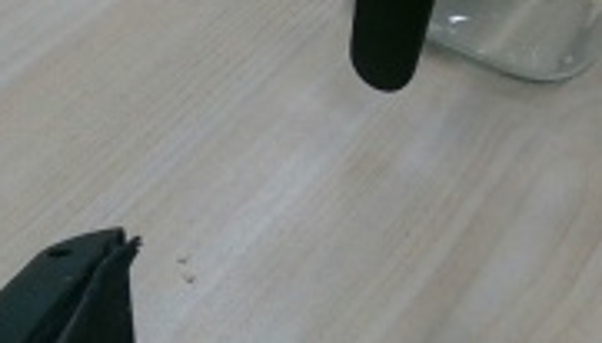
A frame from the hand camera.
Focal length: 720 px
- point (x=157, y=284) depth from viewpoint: 150 mm
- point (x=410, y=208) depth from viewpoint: 163 mm
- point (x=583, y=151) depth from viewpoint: 175 mm
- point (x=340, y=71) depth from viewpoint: 191 mm
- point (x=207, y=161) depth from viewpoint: 171 mm
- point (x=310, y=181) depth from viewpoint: 168 mm
